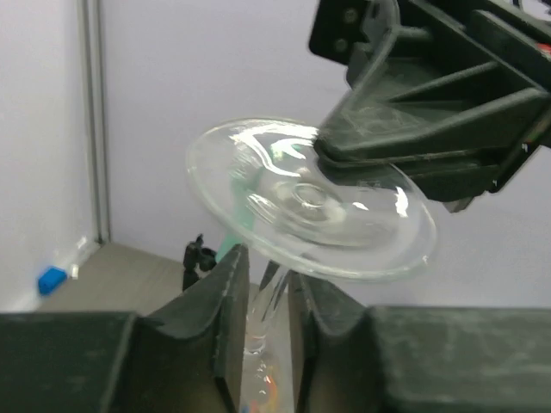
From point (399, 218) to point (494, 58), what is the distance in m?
0.08

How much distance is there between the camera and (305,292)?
96mm

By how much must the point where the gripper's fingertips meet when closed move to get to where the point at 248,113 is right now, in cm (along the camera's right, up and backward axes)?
(-4.4, 18.6, -51.5)

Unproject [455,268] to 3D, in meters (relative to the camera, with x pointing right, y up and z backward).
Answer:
(0.359, -0.125, -0.742)

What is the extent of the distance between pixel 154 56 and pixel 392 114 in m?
0.62

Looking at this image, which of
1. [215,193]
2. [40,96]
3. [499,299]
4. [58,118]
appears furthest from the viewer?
[499,299]

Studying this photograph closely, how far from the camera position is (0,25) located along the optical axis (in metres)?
0.48

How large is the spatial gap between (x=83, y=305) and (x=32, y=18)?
0.47 meters

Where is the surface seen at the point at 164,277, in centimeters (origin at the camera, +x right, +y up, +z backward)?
(-22.9, -14.6, -76.2)

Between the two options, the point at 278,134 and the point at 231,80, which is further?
the point at 231,80

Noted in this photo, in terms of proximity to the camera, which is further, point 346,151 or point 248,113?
point 248,113

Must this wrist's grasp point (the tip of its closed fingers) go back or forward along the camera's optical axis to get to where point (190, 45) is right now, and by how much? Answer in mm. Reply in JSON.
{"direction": "forward", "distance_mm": 478}

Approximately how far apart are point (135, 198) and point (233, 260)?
0.73 meters

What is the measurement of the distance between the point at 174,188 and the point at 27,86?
30.8 centimetres

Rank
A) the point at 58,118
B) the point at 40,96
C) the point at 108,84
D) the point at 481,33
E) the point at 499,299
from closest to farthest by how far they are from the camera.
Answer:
the point at 481,33 → the point at 40,96 → the point at 58,118 → the point at 108,84 → the point at 499,299

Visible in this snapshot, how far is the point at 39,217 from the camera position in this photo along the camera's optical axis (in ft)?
2.10

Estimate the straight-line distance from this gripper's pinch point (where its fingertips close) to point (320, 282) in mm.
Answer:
51

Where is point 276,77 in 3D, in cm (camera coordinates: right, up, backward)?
(0.2, 21.9, -62.7)

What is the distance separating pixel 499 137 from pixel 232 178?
9.9cm

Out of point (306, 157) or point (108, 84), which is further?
point (108, 84)

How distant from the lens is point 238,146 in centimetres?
10.2

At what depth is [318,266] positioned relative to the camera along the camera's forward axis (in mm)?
84

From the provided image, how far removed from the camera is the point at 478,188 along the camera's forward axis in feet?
0.50

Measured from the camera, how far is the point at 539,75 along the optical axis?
130 mm

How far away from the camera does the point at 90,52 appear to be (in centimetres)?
64.1

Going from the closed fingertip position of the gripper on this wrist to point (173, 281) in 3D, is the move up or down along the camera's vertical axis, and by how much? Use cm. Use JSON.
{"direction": "down", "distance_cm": 13.5}

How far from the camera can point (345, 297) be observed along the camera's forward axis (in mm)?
92
